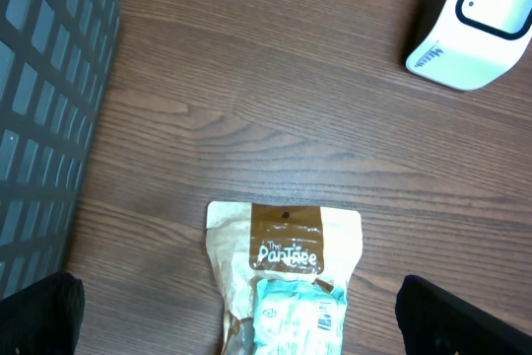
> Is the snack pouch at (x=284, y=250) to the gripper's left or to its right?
Right.
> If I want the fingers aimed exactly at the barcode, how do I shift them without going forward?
Right by 0.078 meters, down by 0.154 meters.
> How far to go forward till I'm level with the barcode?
0.118 meters.
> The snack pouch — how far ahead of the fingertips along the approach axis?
0.166 meters.
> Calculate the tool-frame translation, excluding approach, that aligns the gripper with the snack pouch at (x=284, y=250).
Right by 0.047 meters, down by 0.118 meters.
